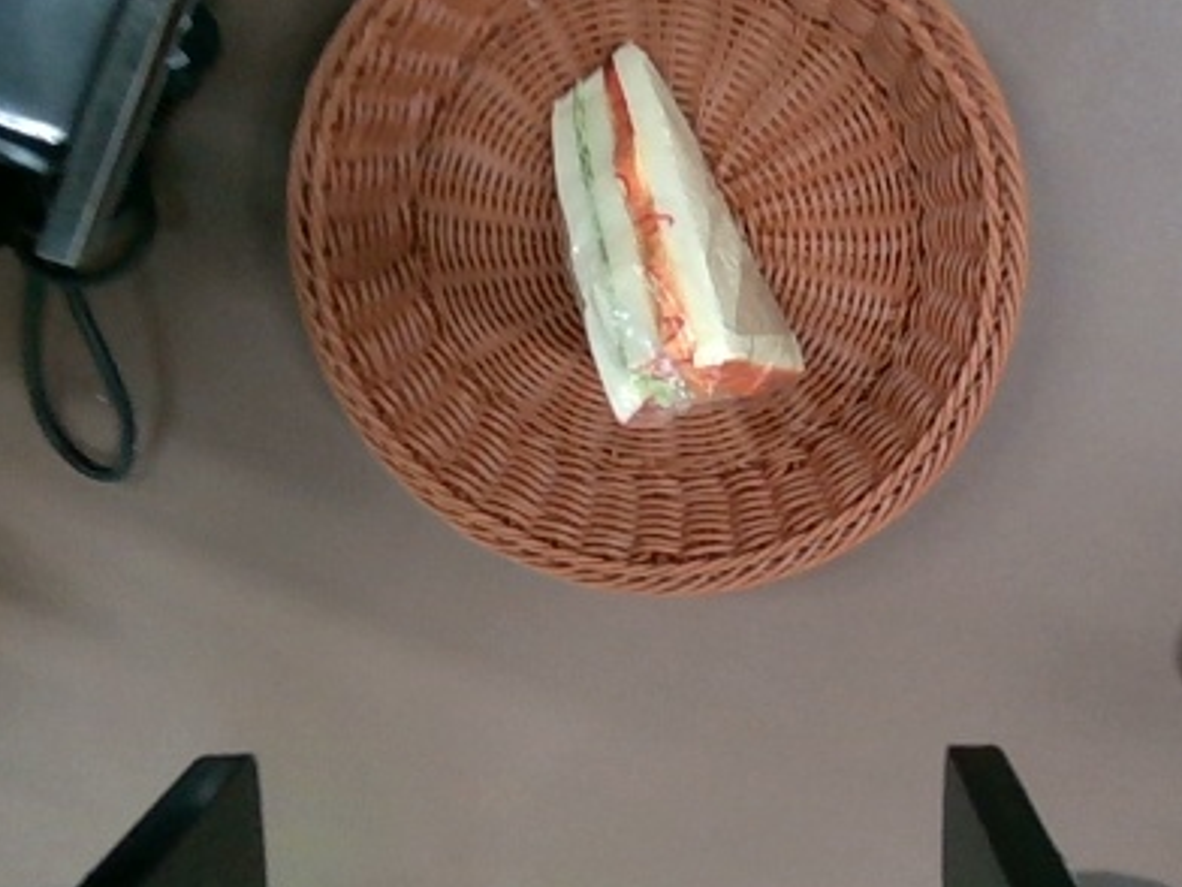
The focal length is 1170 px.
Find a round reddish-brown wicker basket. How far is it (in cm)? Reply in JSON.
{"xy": [900, 98], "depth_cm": 47.3}
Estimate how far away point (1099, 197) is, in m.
0.500
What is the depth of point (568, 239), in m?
0.442
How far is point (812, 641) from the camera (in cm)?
57.0
